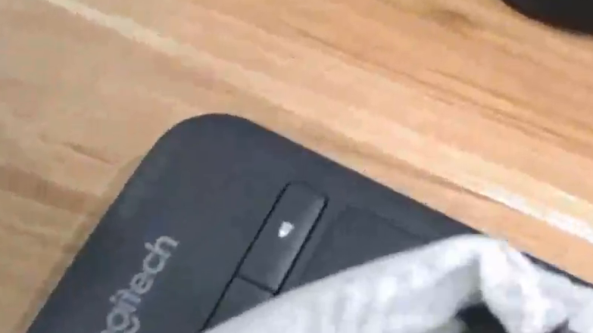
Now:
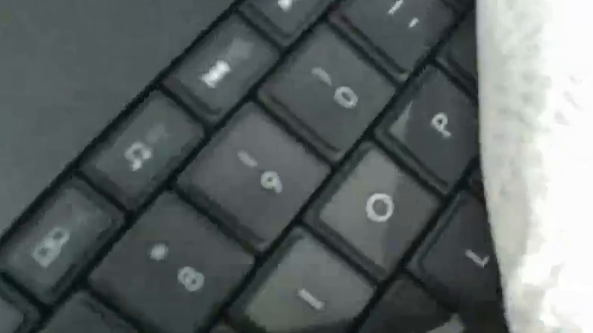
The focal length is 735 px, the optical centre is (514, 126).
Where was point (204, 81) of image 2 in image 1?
out of view
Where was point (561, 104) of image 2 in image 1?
out of view
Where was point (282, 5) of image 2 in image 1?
out of view
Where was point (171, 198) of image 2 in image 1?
out of view
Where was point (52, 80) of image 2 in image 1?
out of view
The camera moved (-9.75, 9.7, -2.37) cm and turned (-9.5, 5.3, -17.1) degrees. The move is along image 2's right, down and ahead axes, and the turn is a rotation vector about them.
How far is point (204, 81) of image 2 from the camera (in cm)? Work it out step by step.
Match in image 1: out of view, so can't triangulate
Depth ~ 10.7 cm
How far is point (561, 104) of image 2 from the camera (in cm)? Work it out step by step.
Match in image 1: out of view, so can't triangulate
Depth ~ 12.6 cm
